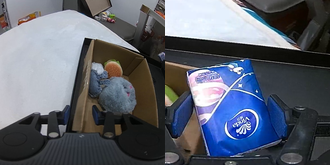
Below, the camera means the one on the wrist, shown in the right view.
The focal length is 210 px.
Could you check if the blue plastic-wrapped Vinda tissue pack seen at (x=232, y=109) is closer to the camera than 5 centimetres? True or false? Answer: false
